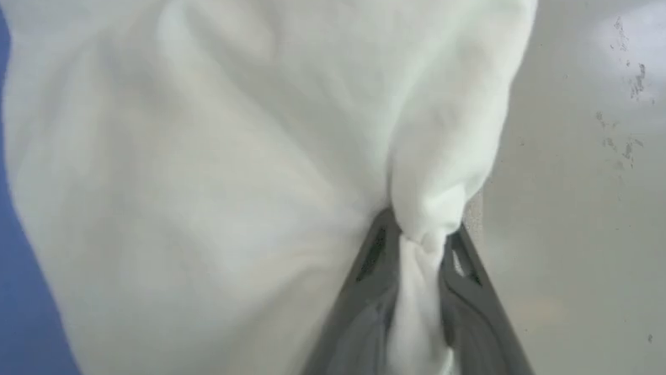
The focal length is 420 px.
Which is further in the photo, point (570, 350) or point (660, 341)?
point (660, 341)

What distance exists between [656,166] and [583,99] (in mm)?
302

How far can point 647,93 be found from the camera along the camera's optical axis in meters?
0.891

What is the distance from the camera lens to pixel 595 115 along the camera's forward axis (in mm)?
811

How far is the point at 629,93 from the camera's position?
0.861 meters

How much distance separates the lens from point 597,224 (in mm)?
790

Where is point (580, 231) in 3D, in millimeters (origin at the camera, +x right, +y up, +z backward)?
(497, -90, -768)

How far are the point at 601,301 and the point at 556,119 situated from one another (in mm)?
387

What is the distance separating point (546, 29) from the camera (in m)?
0.772

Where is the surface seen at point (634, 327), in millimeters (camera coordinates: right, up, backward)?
(660, -311, -815)

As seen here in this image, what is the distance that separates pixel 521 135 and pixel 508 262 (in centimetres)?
23.6

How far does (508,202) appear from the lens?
2.302 feet

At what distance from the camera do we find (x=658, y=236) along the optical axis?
87.3 centimetres

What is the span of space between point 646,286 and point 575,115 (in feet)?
1.432

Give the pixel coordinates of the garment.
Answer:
[199, 100]

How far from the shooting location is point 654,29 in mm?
923
